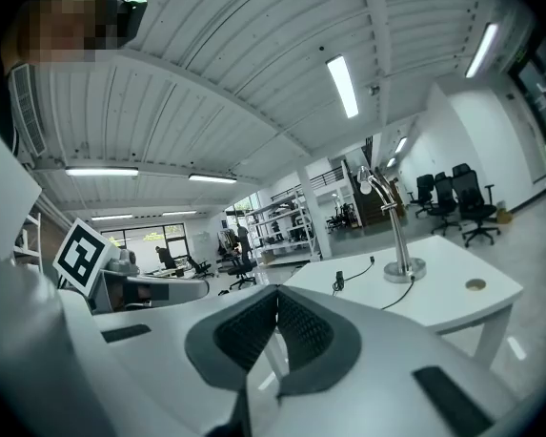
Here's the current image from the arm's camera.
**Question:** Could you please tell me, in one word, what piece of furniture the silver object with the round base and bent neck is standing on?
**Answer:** Table

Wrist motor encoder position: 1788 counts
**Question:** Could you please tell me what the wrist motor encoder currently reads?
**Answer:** The wrist motor encoder reads 1788 counts.

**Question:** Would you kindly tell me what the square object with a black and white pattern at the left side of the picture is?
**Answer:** It is a printed fiducial marker with a blocky black and white pattern.

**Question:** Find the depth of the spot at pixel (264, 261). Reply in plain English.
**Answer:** The estimated depth of the spot at pixel (264, 261) from the camera is 4.18 m.

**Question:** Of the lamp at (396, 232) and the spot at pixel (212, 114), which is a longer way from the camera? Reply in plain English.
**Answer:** Between the lamp at (396, 232) and the spot at pixel (212, 114), the object deeper in the scene is the spot at pixel (212, 114).

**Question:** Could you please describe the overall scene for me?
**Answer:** This is a wide-angle view of a bright, open indoor workspace with a white ridged ceiling and long strip lights. A white table with a metal desk lamp and a black cable is in front, with part of the gripper at the bottom of the view. Black office chairs, shelving and windows can be seen in the background.

